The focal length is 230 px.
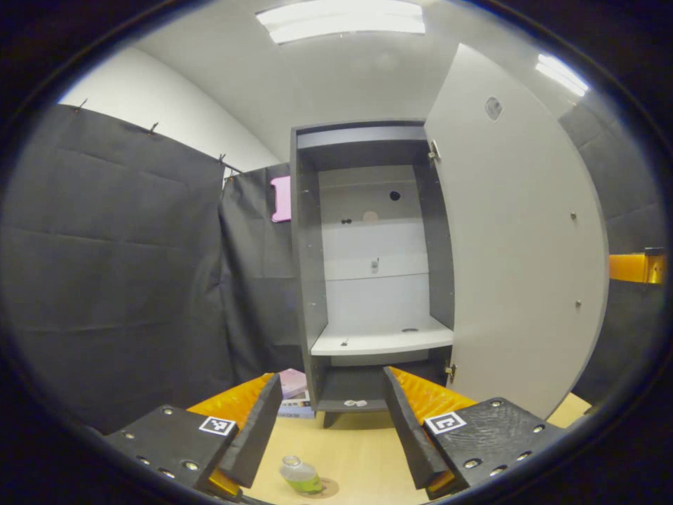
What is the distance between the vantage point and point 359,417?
57.7 cm

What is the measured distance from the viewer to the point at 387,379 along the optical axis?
0.135 m

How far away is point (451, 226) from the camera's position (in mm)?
501

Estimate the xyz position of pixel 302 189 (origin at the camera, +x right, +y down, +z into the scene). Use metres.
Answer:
(-0.091, -0.196, 0.580)

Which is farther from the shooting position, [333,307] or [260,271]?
[260,271]

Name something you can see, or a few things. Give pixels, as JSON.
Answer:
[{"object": "bottle", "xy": [301, 474]}]

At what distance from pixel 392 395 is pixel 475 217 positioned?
393 millimetres

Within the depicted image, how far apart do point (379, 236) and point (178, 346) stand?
3.642 ft

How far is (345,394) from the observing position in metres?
0.553

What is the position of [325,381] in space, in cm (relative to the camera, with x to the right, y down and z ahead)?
(-3.2, 49.5, 64.5)

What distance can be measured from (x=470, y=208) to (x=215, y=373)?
1404mm

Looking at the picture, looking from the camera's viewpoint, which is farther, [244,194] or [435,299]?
[244,194]

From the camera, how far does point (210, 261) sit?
115.9cm

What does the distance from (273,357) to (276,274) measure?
535mm

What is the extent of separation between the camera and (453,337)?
1.563 ft

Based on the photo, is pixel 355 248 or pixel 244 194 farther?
pixel 244 194

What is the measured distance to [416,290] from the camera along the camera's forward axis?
76.0 cm

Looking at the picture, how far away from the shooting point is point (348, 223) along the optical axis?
0.812m
